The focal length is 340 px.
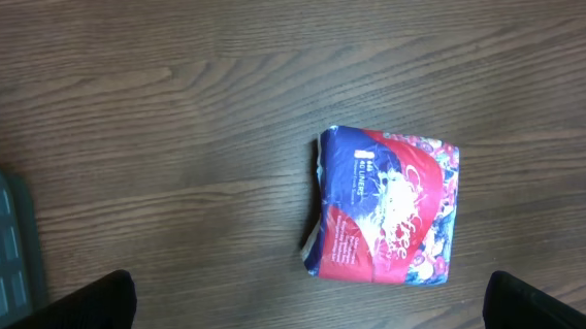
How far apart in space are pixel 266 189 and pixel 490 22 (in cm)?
30.7

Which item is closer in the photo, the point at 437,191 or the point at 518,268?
the point at 437,191

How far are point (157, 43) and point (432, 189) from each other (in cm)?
30.1

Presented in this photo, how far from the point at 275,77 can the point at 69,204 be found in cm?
23.6

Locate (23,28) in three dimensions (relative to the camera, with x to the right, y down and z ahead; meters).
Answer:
(-0.266, -0.134, 0.341)

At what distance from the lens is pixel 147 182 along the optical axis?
33.3 cm

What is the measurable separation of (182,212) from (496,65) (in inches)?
14.50

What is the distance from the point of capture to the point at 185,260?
327mm

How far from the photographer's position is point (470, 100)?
0.35 meters

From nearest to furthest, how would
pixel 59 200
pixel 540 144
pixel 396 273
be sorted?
pixel 396 273 < pixel 59 200 < pixel 540 144

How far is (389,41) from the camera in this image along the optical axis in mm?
356

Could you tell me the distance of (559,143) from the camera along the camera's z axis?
0.35m

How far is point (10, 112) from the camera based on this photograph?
13.11 inches

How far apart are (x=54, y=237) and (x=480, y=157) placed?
436mm

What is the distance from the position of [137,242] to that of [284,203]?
147mm

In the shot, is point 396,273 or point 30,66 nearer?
point 396,273

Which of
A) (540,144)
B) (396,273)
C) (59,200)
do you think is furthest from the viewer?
(540,144)

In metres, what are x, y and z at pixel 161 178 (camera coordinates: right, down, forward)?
(-0.129, 0.014, 0.333)

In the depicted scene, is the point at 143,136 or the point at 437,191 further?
the point at 143,136

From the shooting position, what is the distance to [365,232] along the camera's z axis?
276 millimetres

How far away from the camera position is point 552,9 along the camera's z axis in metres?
0.37

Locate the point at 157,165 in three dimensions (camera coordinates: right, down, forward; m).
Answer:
(-0.133, 0.001, 0.334)

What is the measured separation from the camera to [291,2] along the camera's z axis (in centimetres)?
35.6
